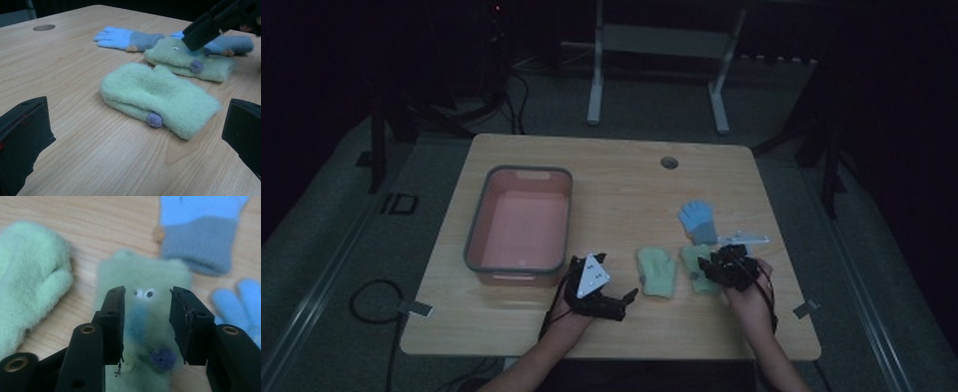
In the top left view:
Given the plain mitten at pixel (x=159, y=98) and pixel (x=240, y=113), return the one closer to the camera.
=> pixel (x=240, y=113)
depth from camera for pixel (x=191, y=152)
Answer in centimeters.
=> 15.0
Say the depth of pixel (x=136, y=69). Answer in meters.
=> 0.197
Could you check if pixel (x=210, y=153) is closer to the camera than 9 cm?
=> No.
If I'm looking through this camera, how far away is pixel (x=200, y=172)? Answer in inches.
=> 5.4
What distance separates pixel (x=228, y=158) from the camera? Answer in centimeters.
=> 14.6
